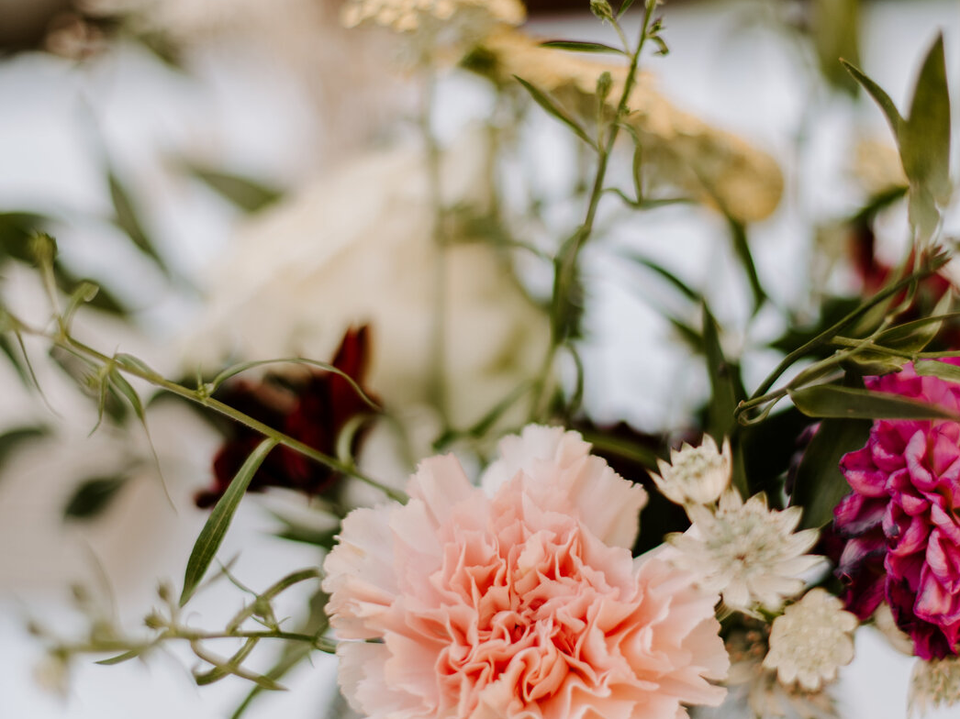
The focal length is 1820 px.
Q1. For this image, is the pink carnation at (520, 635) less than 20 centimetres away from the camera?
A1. Nope

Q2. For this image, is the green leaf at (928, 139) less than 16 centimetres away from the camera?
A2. Nope

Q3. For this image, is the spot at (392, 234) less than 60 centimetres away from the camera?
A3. Yep

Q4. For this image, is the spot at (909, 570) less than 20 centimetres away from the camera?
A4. Nope

